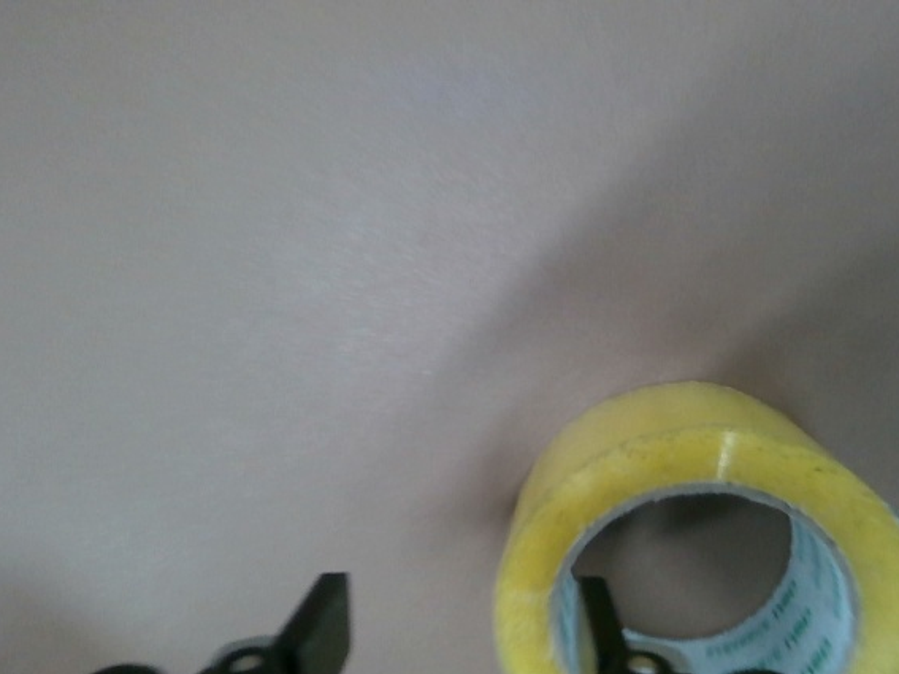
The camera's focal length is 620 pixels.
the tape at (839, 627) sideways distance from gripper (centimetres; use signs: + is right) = 10
